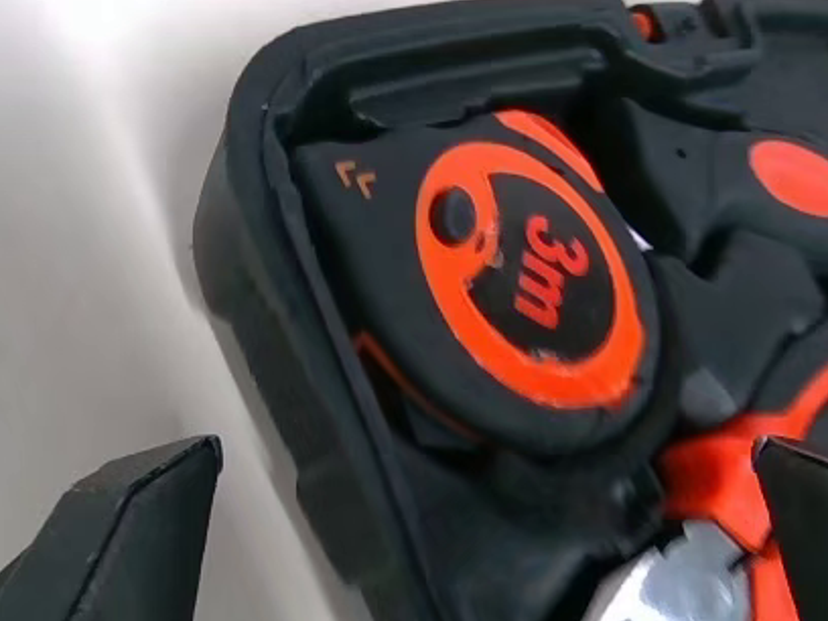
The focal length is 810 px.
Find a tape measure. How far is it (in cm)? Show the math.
Location: (481, 260)
Edge pixels: (443, 128), (541, 452)
Size in pixels = sqrt((541 - 443)**2 + (452 - 128)**2) = 338 px
Actual size ~ 5.4 cm
Depth = focal length * actual size / size in pixels = 810 * 5.4 / 338 = 12.9 cm
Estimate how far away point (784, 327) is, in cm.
15.8
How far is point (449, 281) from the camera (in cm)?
11.9
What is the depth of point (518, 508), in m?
0.118
